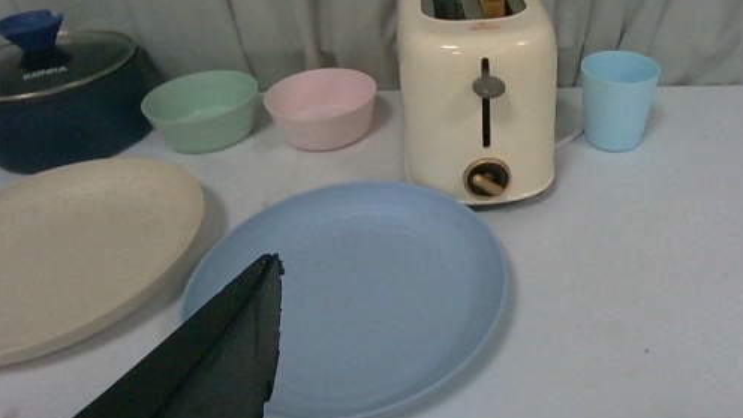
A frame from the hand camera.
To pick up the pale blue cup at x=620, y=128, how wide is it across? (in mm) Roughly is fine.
65 millimetres
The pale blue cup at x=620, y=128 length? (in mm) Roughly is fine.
102 millimetres
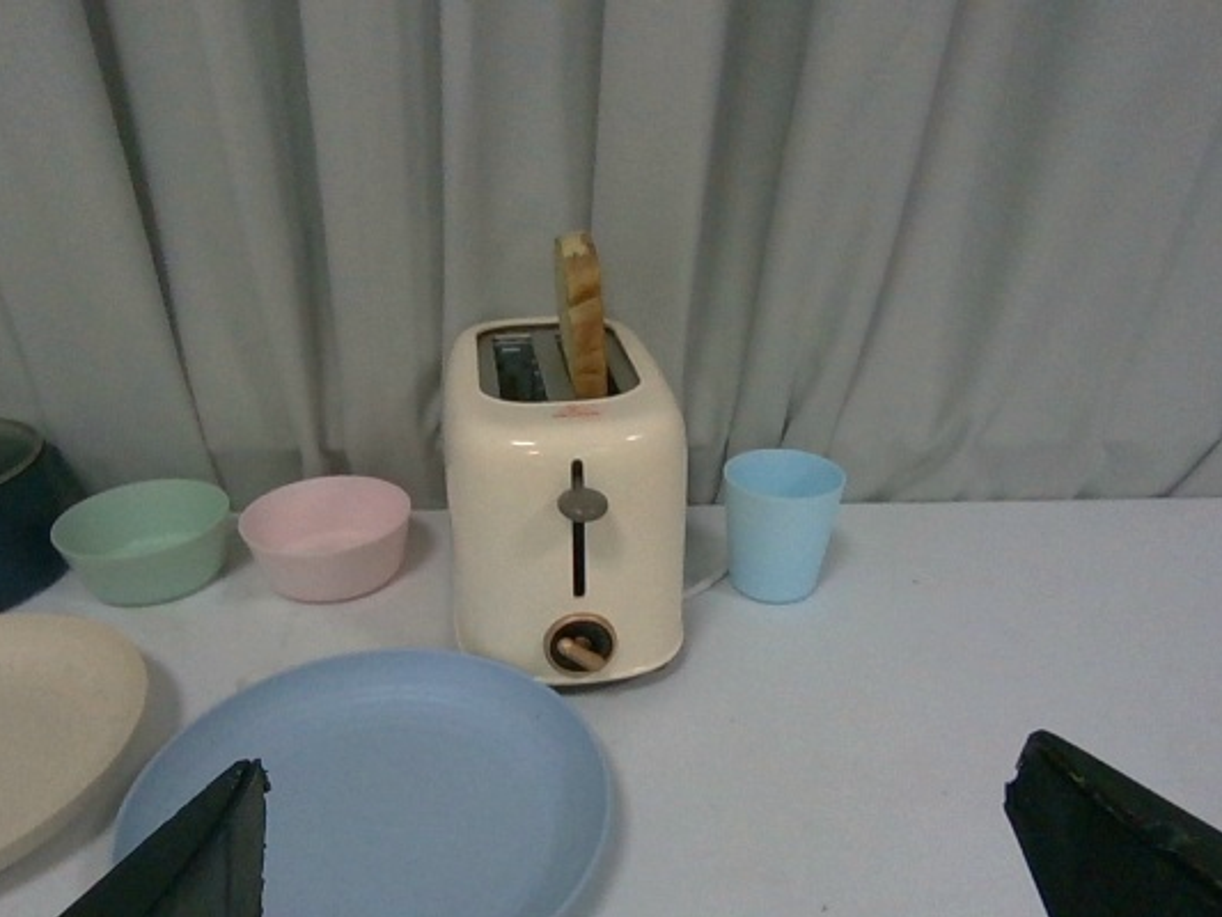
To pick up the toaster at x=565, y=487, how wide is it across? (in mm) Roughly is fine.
125 millimetres
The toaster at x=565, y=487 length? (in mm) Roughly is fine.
187 millimetres
